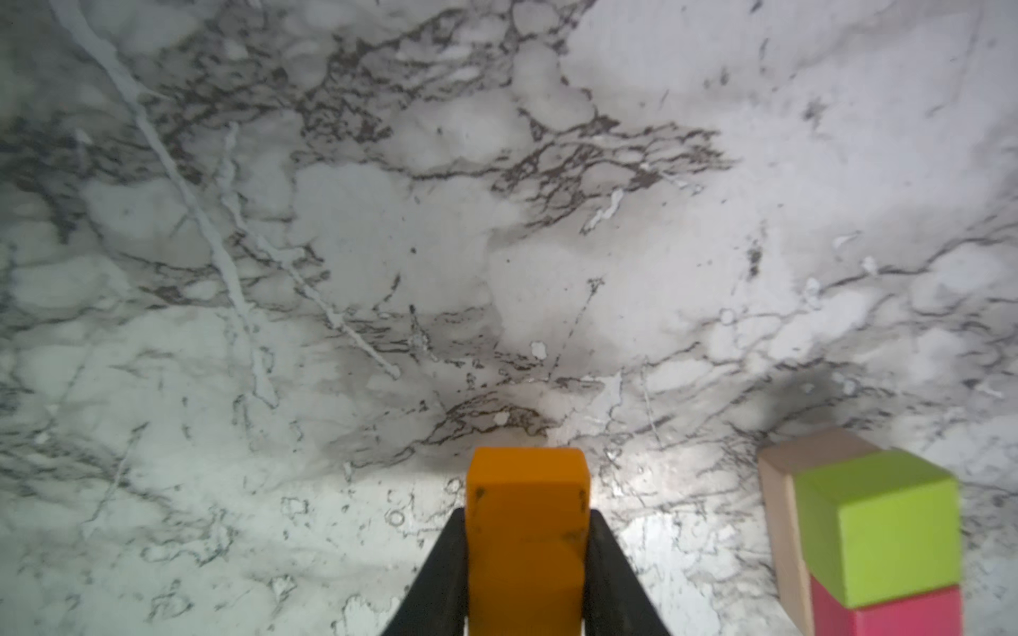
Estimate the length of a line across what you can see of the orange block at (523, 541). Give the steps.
Actual size ≈ 2.7 cm
Edges: (467, 541), (586, 541)
Size in pixels = 586 − 467 = 119 px
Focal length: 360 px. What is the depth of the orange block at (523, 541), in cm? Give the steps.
Depth = focal length × actual size / size in pixels = 360 × 2.7 / 119 = 8.2 cm
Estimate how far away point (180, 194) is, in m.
0.101
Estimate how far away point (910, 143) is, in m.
0.104
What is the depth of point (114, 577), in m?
0.119
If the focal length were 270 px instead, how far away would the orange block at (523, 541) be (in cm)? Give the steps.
Depth = focal length × actual size / size in pixels = 270 × 2.7 / 119 = 6.1 cm
